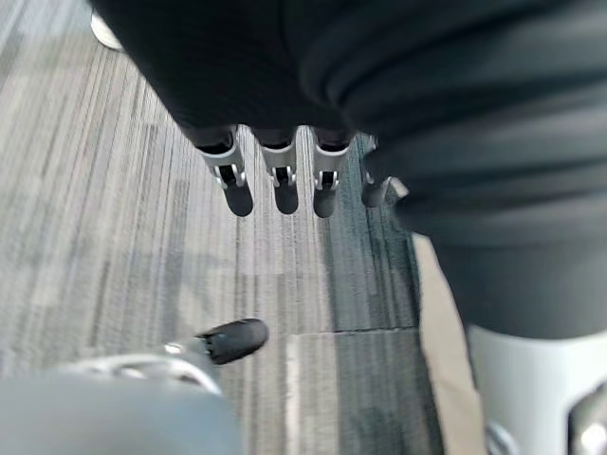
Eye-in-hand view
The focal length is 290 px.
How far off is the surface at (172, 79) from whoever took this picture?
(a) 3in
(b) 1in
a
How far off is the surface at (359, 413) from whoever took this picture?
(a) 146in
(b) 40in
(c) 21in
(d) 76in
c
How far off is the surface at (61, 398) from whoever took this picture?
(a) 6in
(b) 4in
a
How far off is the surface at (53, 143) from whoever took this picture?
(a) 15in
(b) 22in
b
How far off is the surface at (39, 247) from whoever took this picture?
(a) 77in
(b) 39in
(c) 19in
c
How far off is the surface at (493, 125) from whoever took this picture?
(a) 4in
(b) 1in
(c) 2in
c
